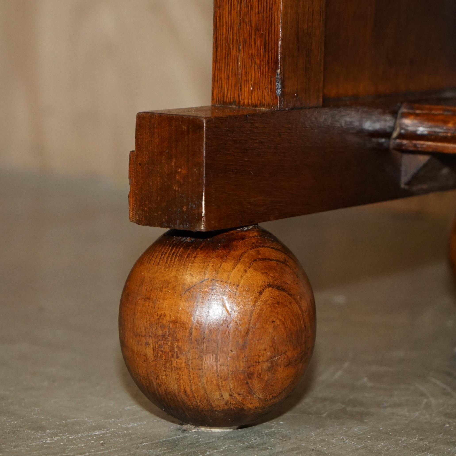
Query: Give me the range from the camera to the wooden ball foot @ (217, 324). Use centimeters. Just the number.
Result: 55.0
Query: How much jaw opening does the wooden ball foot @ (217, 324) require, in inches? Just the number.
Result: 4.1
